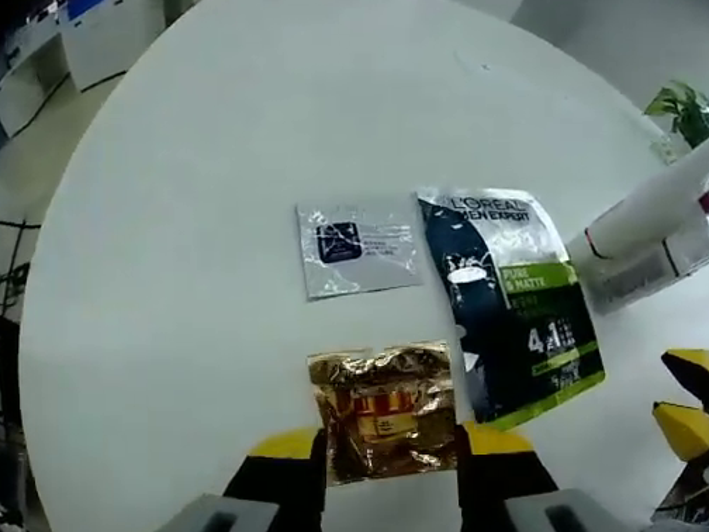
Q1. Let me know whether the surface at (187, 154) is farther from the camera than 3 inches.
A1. Yep

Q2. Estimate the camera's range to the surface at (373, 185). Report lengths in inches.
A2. 7.1 inches

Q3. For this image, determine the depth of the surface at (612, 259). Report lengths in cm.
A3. 14.9 centimeters

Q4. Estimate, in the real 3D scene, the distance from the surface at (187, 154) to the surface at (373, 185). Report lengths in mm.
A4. 130 millimeters

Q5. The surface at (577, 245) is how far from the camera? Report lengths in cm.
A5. 17.3 centimeters

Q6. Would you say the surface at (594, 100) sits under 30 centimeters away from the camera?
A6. Nope

